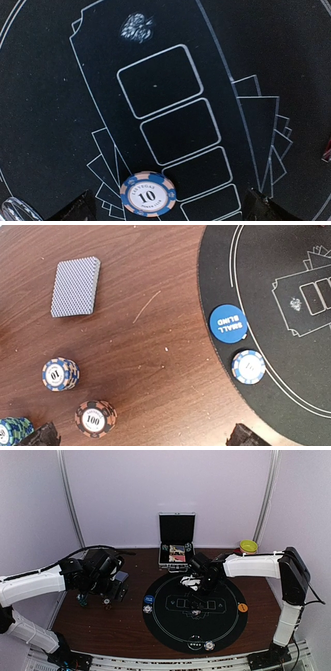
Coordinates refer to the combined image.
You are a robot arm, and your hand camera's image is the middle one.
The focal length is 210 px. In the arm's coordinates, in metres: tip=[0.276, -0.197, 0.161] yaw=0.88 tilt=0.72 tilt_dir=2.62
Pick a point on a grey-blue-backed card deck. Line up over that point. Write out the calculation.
Grey-blue-backed card deck: pixel (75, 286)
Going straight down, the gripper lands at: (161, 410)
Gap right in the image ≈ -0.113 m
Gap up in the image ≈ 0.161 m
Image right, in the arm's axes = (cos(yaw), sin(yaw)) = (cos(0.88), sin(0.88)) = (0.637, 0.771)
Image up, in the arm's axes = (-sin(yaw), cos(yaw)) = (-0.771, 0.637)
Move = gap right × image right + gap up × image up = -0.113 × (0.637, 0.771) + 0.161 × (-0.771, 0.637) = (-0.196, 0.015) m
Target = tip + move = (0.276, -0.197) + (-0.196, 0.015) = (0.080, -0.182) m
Length of the move = √((-0.196)² + 0.015²) = 0.197 m
Lined up before the move (within 0.02 m)? 0.197 ≥ 0.02, so no
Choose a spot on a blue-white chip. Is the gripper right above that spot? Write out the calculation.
Blue-white chip: pixel (248, 365)
Going straight down, the gripper lands at: (161, 410)
Gap right in the image ≈ 0.104 m
Gap up in the image ≈ 0.047 m
Image right, in the arm's axes = (cos(yaw), sin(yaw)) = (cos(0.88), sin(0.88)) = (0.637, 0.771)
Image up, in the arm's axes = (-sin(yaw), cos(yaw)) = (-0.771, 0.637)
Move = gap right × image right + gap up × image up = 0.104 × (0.637, 0.771) + 0.047 × (-0.771, 0.637) = (0.030, 0.110) m
Target = tip + move = (0.276, -0.197) + (0.030, 0.110) = (0.306, -0.087) m
Length of the move = √(0.030² + 0.110²) = 0.114 m
Lined up (within 0.02 m)? 0.114 ≥ 0.02, so no
